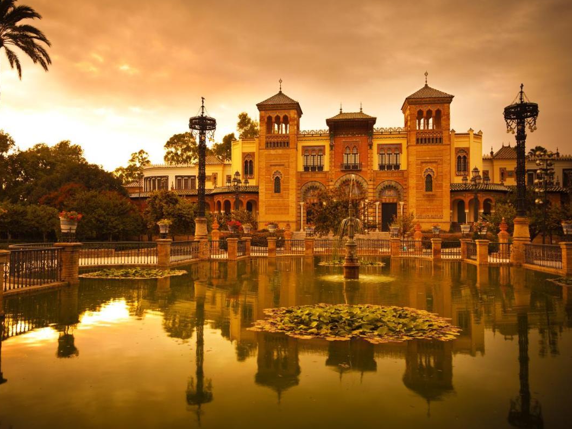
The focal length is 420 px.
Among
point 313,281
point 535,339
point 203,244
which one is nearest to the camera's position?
point 535,339

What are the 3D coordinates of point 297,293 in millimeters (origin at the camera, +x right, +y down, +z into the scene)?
(298, 2109, 11109)

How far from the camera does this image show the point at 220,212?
146ft

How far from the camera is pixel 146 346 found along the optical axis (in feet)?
19.7

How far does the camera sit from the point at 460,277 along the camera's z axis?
51.1 feet

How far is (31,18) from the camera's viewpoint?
21408 mm

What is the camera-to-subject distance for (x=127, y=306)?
9.11 m

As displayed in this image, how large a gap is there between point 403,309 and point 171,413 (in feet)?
19.0

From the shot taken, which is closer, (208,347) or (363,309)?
(208,347)

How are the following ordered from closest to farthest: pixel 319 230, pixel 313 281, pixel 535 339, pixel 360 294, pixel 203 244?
pixel 535 339
pixel 360 294
pixel 313 281
pixel 203 244
pixel 319 230

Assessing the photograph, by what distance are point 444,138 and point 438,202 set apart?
700 cm

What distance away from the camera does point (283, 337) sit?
21.5 feet

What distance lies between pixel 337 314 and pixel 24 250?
834 centimetres

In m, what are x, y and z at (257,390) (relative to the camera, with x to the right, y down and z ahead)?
(-0.30, 1.89, 4.43)

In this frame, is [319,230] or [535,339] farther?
[319,230]

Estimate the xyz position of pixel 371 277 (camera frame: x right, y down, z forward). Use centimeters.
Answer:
(308, 228, 1511)

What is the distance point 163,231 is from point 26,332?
11.9 m

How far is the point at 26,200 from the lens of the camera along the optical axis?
127 feet

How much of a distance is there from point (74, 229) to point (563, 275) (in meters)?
16.8

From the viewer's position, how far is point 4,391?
4270 mm

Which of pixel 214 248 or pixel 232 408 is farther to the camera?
pixel 214 248

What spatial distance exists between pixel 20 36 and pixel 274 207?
100 feet

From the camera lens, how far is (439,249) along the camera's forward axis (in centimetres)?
2425
